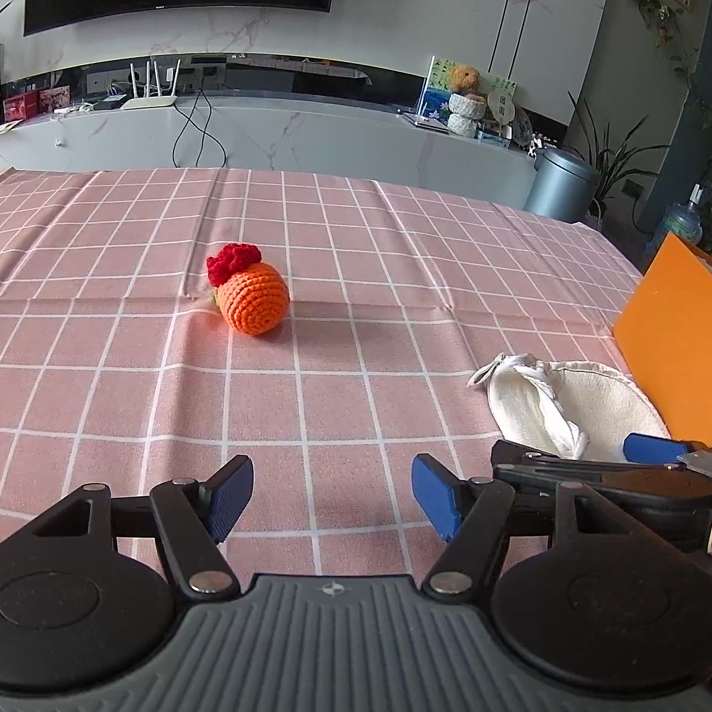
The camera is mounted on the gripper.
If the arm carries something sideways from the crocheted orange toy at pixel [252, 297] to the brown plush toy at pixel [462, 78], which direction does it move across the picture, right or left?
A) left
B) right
B
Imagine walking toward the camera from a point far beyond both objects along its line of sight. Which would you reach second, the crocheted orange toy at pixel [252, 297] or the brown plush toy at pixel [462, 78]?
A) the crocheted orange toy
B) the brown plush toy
A
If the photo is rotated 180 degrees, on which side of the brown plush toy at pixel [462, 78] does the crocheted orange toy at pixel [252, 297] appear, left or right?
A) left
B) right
B
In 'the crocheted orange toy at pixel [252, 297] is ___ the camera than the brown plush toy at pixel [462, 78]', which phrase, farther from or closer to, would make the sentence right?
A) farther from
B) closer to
B
